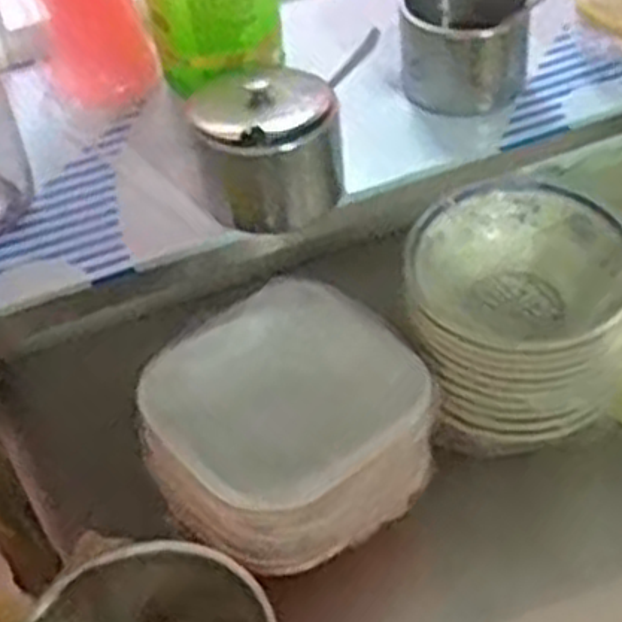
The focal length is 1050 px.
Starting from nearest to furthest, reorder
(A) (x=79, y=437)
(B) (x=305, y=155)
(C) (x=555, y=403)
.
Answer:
(B) (x=305, y=155), (C) (x=555, y=403), (A) (x=79, y=437)

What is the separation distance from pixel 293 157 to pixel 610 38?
26.0 centimetres

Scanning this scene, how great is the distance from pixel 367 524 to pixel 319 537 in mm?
40

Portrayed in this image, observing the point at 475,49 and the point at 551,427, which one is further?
the point at 551,427

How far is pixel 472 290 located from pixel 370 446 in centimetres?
15.9

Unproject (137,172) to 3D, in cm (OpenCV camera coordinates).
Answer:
(-10.7, -8.6, 66.4)

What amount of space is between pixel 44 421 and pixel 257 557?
1.604 ft

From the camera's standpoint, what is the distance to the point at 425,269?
775mm

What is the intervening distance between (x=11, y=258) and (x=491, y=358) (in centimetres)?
32.5

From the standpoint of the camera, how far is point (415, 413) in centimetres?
72.5

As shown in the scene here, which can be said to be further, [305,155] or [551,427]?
[551,427]

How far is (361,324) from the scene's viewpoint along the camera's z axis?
2.523ft

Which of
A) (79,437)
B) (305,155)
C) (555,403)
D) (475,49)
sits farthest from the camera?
(79,437)

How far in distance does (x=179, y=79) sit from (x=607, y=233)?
1.128 feet

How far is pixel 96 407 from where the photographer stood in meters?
1.12

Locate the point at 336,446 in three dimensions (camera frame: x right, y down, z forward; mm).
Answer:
(18, 97, 758)

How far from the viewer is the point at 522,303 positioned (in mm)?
791

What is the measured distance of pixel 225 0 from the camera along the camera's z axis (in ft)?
2.13

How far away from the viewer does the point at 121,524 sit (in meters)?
1.15

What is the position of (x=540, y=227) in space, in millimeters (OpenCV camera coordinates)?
(182, -66, 825)

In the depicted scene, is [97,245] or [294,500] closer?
[97,245]

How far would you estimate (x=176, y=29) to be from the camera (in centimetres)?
66.5

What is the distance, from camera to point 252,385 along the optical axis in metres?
0.78
